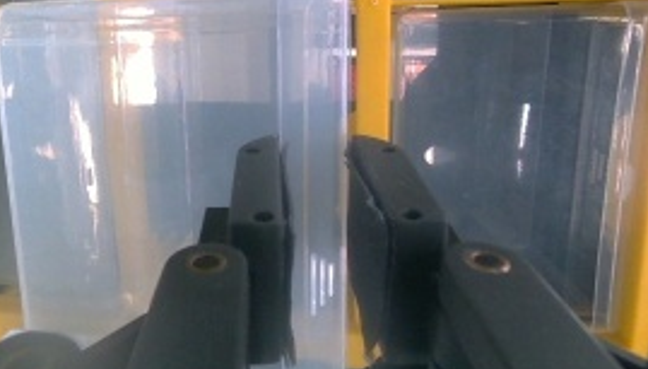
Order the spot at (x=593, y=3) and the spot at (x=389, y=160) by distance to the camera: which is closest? spot at (x=389, y=160)
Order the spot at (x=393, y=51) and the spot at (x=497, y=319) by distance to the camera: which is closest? spot at (x=497, y=319)
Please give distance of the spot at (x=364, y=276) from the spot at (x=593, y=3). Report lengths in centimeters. 14.0
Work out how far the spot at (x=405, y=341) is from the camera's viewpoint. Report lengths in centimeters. 8.6
